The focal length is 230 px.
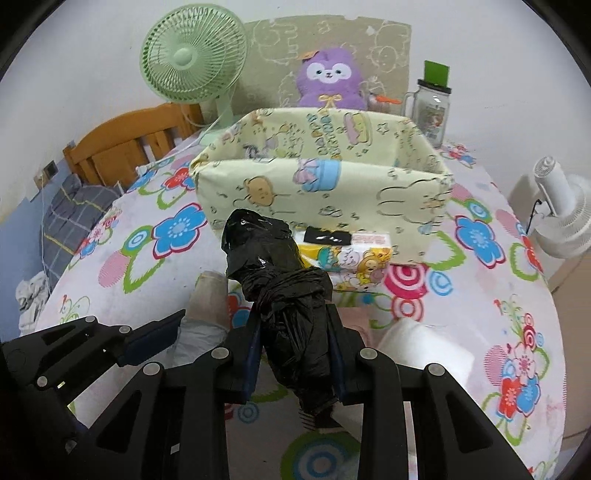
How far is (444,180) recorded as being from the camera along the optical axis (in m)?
0.121

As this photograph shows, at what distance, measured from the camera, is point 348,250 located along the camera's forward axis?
0.493ft

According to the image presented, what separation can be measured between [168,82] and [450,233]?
505mm

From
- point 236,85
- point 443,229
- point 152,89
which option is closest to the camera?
point 443,229

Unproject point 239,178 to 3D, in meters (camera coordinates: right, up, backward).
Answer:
(-0.037, 0.050, -0.144)

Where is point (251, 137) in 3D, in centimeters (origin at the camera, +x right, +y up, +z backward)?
(-5.0, 13.7, -24.1)

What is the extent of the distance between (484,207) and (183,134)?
0.747m

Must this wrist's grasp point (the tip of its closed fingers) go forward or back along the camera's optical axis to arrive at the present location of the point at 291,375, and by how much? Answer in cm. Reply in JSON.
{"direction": "back", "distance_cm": 4.0}

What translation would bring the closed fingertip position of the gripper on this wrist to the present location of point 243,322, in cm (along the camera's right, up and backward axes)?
(-4.1, -1.9, -4.5)

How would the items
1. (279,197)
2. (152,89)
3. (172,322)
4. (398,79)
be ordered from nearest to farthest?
(172,322) < (279,197) < (152,89) < (398,79)

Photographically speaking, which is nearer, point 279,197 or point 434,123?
point 279,197

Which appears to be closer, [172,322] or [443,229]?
[172,322]

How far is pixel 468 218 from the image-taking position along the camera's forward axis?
0.758 feet

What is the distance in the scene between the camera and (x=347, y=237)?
0.516 ft

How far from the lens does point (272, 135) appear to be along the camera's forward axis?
263 mm

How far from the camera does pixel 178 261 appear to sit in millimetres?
222

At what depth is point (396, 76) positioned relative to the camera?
0.374m

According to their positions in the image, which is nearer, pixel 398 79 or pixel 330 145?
pixel 330 145

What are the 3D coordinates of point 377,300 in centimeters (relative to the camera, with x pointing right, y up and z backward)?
(6.9, -3.9, -17.7)

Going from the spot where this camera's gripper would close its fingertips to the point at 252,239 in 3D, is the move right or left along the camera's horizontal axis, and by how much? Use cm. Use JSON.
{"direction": "left", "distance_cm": 2.4}

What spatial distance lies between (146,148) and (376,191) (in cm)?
86.4

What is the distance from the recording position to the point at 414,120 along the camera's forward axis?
357 mm

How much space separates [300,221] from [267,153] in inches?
6.44

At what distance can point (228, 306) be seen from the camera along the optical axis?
0.142 m

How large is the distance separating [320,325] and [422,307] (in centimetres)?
12.1

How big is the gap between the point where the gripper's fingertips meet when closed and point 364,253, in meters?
0.062

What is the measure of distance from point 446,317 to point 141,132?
2.952 ft
